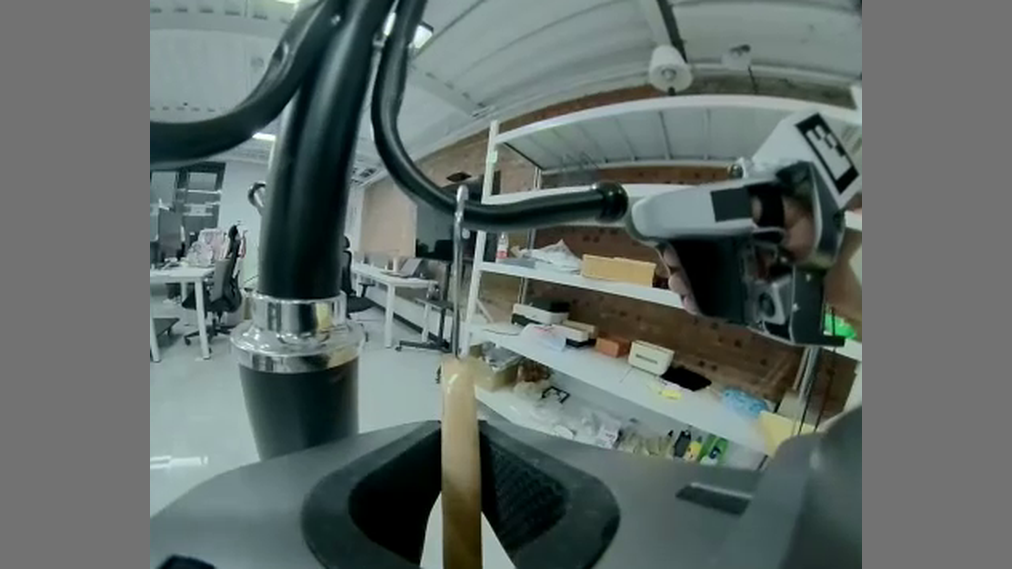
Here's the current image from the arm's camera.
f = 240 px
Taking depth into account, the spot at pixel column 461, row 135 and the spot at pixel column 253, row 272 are 2.77 m apart.
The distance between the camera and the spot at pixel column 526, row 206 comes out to 0.10 m.
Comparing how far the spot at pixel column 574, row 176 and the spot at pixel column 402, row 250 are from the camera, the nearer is the spot at pixel column 574, row 176.
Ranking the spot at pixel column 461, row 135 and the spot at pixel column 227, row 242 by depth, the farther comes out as the spot at pixel column 461, row 135.
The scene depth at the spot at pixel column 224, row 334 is 1.41 m.
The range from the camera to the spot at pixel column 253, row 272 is 1.53 m.
